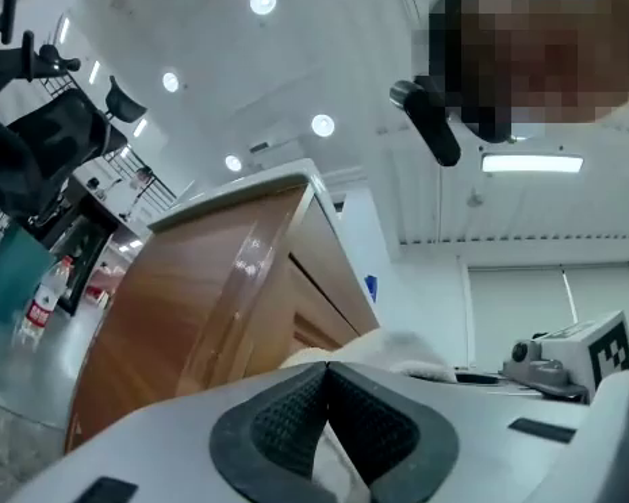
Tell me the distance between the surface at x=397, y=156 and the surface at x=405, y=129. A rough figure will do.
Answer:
37 centimeters
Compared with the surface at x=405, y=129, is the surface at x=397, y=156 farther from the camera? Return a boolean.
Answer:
true
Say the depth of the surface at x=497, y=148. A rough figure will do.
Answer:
172 centimeters
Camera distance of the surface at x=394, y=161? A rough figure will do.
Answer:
240 centimeters
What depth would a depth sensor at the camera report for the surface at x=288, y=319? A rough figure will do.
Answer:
16 centimeters
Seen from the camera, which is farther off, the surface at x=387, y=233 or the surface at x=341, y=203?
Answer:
the surface at x=341, y=203
